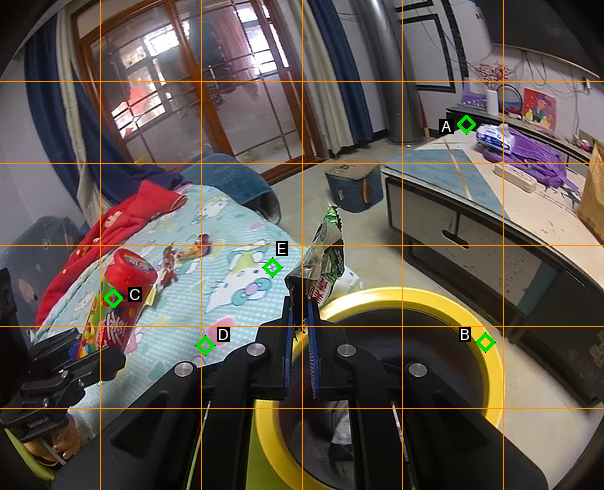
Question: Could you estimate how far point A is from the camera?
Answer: 1179 millimetres

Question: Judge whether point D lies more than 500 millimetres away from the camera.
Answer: no

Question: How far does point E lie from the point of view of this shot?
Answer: 291 millimetres

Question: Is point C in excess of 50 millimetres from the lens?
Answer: yes

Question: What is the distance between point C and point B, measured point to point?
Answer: 332 millimetres

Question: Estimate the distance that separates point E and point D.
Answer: 126 millimetres

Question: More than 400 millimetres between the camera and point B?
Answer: no

